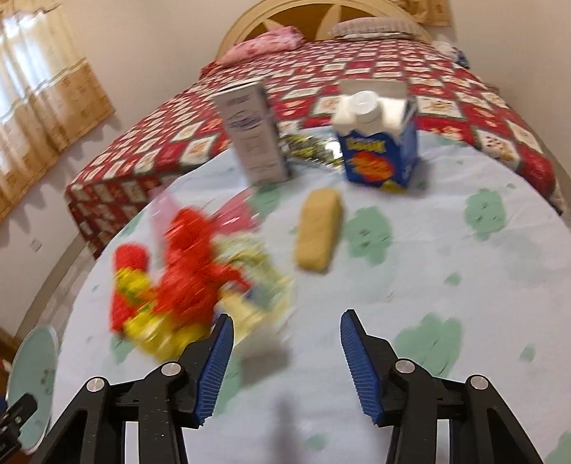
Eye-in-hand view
depth of the spot at pixel (505, 332)
Give it in inches. No need to be exact. -> 5 inches
Depth of the spot at pixel (230, 280) from the viewer? Give it in inches. No need to be exact. -> 7 inches
Which is the closer of the two, the spot at pixel (370, 409) or the spot at pixel (324, 63)? -> The spot at pixel (370, 409)
Quick one: depth of the spot at pixel (87, 114)? Give it in inches. No need to be exact. -> 60 inches
For the spot at pixel (381, 100) and the spot at pixel (251, 433), whose distance to the camera is larger? -> The spot at pixel (381, 100)
In three-dimensional space, how far apart are the spot at pixel (87, 114) and the spot at pixel (370, 409)? Give it in inches. No need to be exact. -> 94 inches
